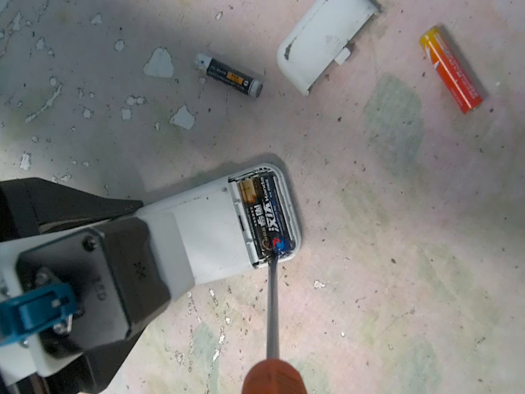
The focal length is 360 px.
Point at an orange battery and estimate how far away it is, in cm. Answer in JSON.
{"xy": [451, 69], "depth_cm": 17.8}
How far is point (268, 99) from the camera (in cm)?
21.3
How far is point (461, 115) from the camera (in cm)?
18.7
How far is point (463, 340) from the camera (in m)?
0.199
